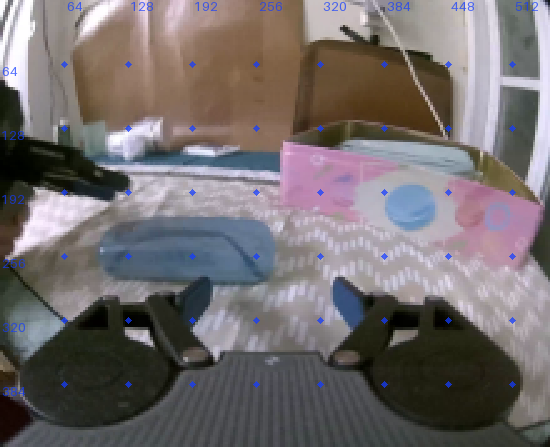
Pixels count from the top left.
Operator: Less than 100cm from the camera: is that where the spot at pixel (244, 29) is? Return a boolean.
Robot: True
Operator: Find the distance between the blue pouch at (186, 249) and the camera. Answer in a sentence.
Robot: I'd estimate 16.9cm.
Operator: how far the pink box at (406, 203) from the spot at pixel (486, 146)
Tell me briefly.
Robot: Roughly 44.8cm.
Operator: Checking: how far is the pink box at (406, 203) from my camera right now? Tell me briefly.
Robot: Roughly 20.9cm from the viewpoint.
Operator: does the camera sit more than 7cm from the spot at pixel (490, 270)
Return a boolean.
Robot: True
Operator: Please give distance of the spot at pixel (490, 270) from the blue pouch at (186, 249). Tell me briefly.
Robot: ~24.2cm
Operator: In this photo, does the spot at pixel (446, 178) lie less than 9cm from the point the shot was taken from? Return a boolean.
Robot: False
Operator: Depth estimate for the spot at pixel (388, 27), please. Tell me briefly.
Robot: Approximately 38.2cm.
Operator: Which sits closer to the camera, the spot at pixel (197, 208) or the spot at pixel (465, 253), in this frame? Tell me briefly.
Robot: Closer: the spot at pixel (465, 253)
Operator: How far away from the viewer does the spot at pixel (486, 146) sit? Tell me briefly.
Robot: Approximately 41.3cm.
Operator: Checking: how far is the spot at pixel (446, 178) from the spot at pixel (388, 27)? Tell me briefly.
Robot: Close to 44.0cm.
